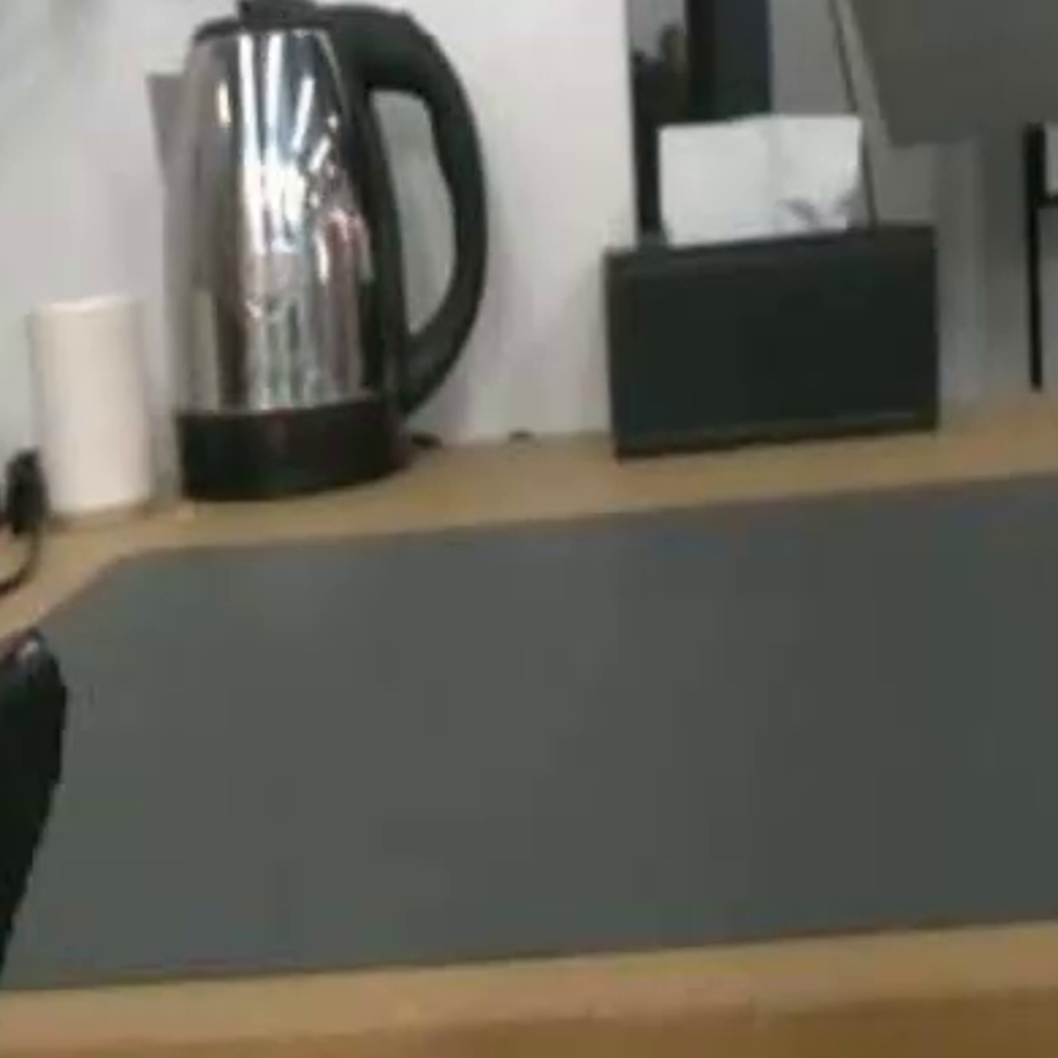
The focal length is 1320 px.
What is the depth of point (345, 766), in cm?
39.1
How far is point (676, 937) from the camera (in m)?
0.282
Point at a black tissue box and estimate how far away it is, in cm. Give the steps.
Position in the image: (790, 337)
Opposite edges: (608, 353), (936, 327)
Size in pixels = √((936 - 608)² + (353 - 327)²) = 329 px
Physical size ≈ 20.1 cm
Distance from the camera = focal length · physical size / size in pixels = 1320 · 20.1 / 329 = 80.6 cm
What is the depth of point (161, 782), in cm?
39.0
